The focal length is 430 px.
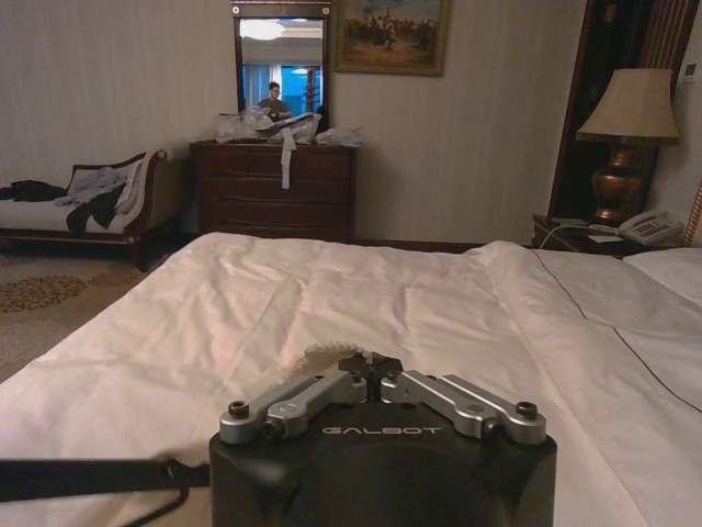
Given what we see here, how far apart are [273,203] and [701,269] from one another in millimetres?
2479

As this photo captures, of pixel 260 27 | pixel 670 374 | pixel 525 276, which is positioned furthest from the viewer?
pixel 260 27

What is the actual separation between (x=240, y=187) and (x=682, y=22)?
266.9cm

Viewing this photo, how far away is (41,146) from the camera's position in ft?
11.836

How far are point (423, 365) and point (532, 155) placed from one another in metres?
3.063

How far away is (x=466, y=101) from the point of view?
3315 millimetres

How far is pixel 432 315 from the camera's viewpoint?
1122 millimetres

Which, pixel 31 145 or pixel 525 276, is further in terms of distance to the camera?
pixel 31 145

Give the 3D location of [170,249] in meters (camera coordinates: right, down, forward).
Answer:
(-1.391, -0.130, 3.399)

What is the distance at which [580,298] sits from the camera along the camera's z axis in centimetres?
113.0

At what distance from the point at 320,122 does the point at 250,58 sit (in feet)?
2.422

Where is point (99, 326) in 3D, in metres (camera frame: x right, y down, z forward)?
(-0.572, 0.140, 0.989)

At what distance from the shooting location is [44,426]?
2.207 ft

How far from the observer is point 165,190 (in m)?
3.058

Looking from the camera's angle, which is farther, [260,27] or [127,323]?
[260,27]

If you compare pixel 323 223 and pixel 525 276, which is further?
pixel 323 223

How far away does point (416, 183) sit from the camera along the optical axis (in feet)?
11.640

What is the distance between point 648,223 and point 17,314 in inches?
129.45

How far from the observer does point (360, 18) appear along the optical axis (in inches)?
124.03

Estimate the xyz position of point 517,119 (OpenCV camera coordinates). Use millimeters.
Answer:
(1336, -1148, 3333)

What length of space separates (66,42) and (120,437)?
380.9cm

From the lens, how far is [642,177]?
2119mm

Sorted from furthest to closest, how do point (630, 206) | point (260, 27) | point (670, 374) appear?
point (260, 27)
point (630, 206)
point (670, 374)
